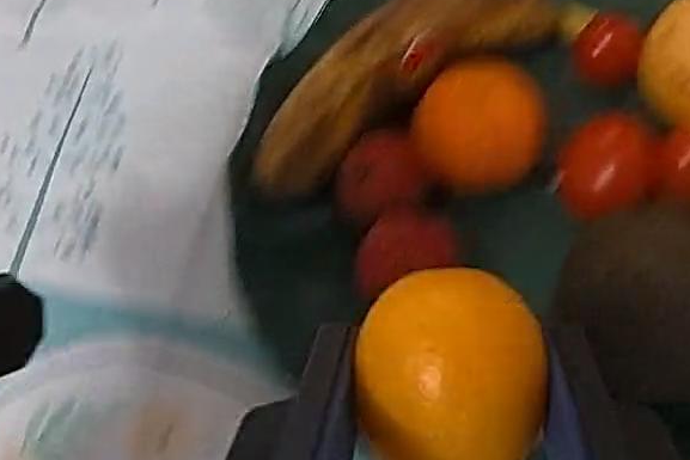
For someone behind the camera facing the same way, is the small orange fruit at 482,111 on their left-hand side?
No.

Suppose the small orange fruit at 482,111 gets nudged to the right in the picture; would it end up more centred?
No.

